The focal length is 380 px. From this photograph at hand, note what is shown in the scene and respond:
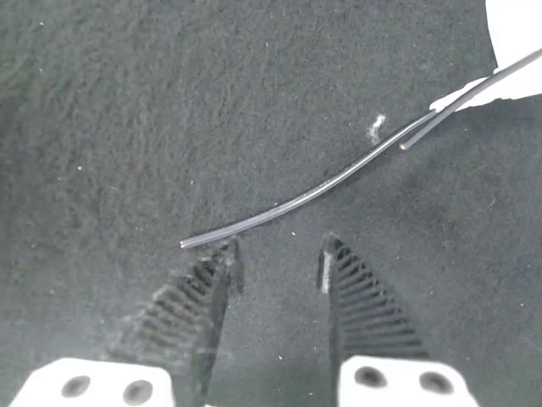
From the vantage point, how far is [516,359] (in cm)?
20.0

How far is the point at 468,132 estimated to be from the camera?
7.12 inches

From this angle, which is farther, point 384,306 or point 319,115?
point 319,115

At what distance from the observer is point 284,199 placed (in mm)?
178

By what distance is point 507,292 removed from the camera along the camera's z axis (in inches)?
7.64

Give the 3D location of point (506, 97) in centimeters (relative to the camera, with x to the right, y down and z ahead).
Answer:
(11.0, -4.6, 17.6)

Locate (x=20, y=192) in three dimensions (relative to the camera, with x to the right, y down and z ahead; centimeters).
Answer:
(-10.9, -0.2, 17.1)

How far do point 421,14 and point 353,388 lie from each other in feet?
0.528

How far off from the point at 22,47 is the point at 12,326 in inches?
4.94

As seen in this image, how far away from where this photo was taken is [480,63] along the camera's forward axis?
0.176m

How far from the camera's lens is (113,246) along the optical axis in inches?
6.95

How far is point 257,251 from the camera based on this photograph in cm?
18.1

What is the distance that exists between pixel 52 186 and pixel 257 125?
9.4 cm

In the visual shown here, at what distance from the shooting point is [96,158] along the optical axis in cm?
17.0

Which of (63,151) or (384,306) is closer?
(384,306)

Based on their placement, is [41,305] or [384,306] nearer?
[384,306]

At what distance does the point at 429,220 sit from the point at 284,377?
10.5 cm
